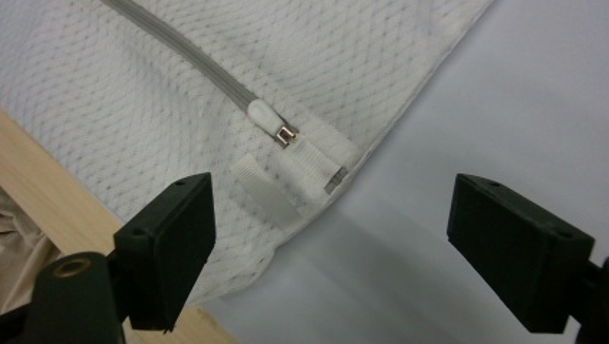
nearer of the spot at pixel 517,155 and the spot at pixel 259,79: The spot at pixel 517,155.
